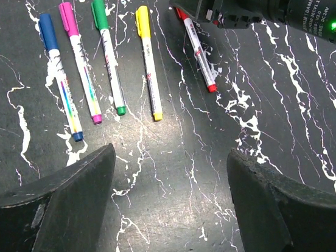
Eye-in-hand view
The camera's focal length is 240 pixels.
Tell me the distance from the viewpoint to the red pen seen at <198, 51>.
approx. 304 millimeters
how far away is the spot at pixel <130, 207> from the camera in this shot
approx. 255 millimeters
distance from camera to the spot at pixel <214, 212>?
approx. 277 millimeters
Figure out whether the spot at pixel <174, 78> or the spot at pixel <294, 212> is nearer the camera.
the spot at pixel <294, 212>
